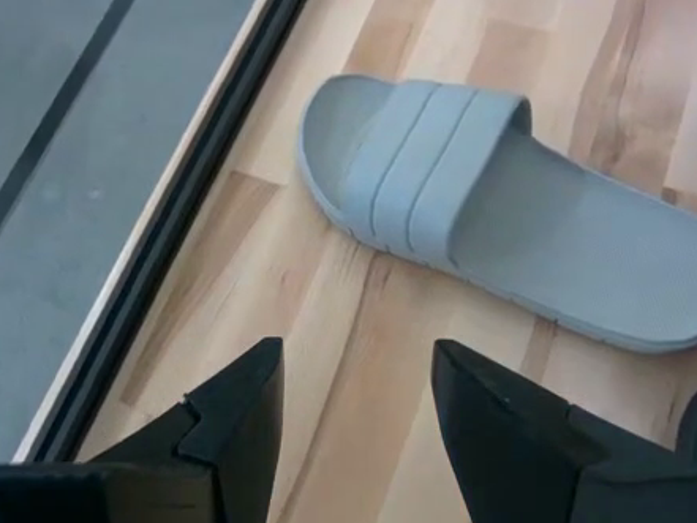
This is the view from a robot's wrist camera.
[request] Can you measure the grey slide at column 514, row 218 to the surface at column 623, row 201? Give it in inches. No need to be exact. Write numbers in words.
[reply] Two inches.
[request] Measure the surface at column 225, row 422 to the surface at column 30, row 117, straight line. Give it in inches. No need to be exact. Write numbers in words.
[reply] Seventy-two inches.
[request] please estimate depth for the grey slide at column 514, row 218
Give it in inches. No need to be exact. Write numbers in words.
[reply] Twelve inches.
[request] Judging by depth only, is the surface at column 41, row 308 nearer to the viewer than the surface at column 318, row 76?
[reply] No.
[request] In this photo, does the surface at column 30, row 117 lie less than 80 inches from the point the shot was taken from?
[reply] Yes.
[request] Measure how much further back the surface at column 623, row 201 is relative to the surface at column 176, row 419. Give it in inches. No need to be exact. Write numbers in words.
[reply] Nine inches.
[request] Can you tell if the surface at column 225, row 422 is more than 1.4 inches away from the camera?
[reply] Yes.
[request] Along the viewing direction, how far away is the surface at column 607, row 362? Give it in inches. No need to be exact. Write numbers in words.
[reply] Eleven inches.
